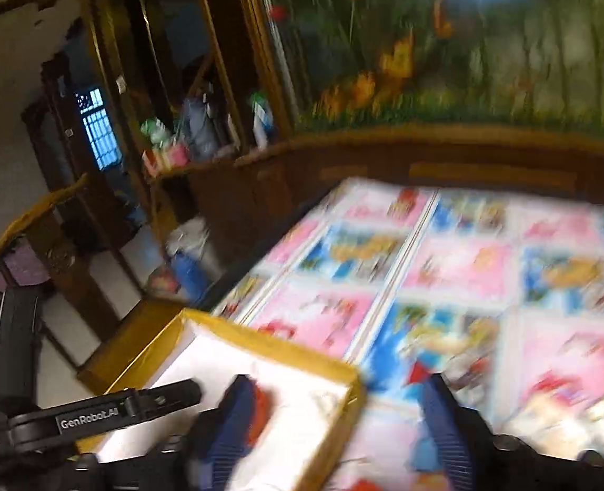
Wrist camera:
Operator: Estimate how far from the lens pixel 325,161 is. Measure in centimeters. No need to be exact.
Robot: 139 centimeters.
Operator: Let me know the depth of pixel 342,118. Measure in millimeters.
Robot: 1322 millimeters.
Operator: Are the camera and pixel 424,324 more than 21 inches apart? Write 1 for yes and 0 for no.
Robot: 0
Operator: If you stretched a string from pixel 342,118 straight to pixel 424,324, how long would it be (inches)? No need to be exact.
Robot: 47 inches.
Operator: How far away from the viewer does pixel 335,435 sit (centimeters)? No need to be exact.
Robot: 20 centimeters.
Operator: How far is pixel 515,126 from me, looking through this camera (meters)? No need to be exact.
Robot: 0.97 meters.
